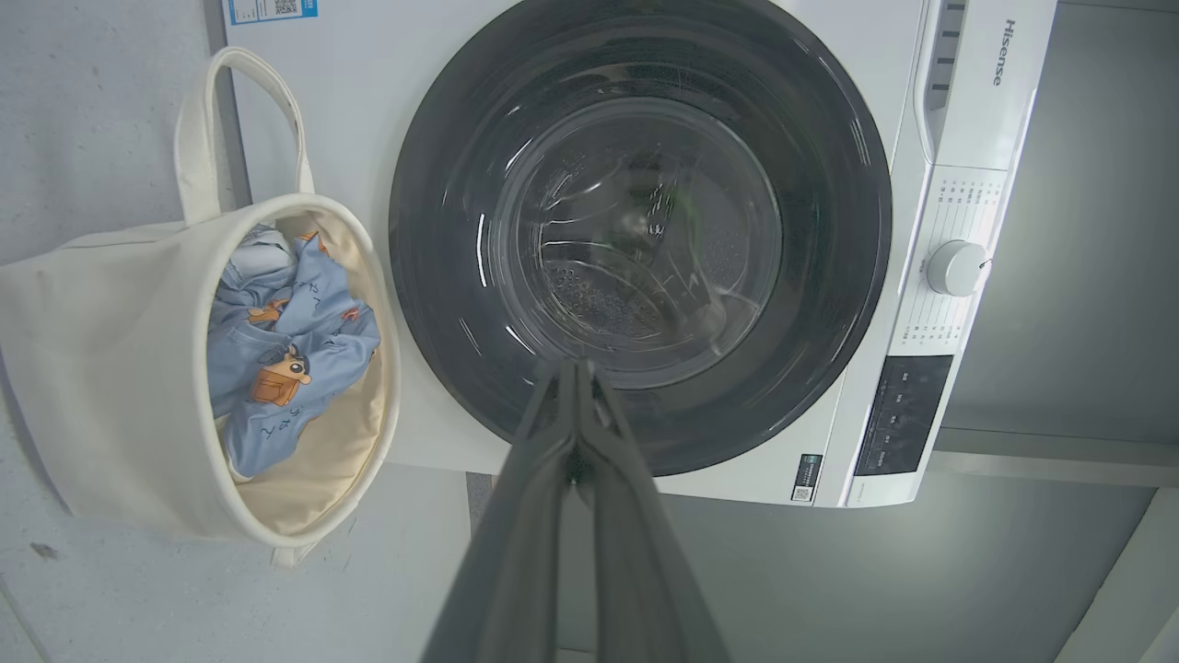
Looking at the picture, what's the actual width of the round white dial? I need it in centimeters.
~5.8 centimeters.

